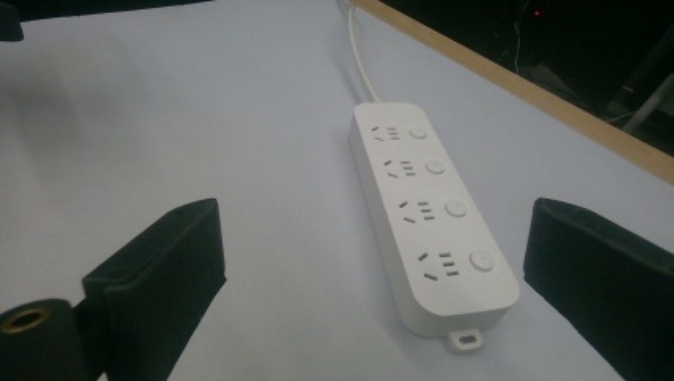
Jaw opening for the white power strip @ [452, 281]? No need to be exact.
Approximately 8 cm

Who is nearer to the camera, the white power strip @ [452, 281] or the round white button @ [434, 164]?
The white power strip

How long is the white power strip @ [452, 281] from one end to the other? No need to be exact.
Approximately 20 cm

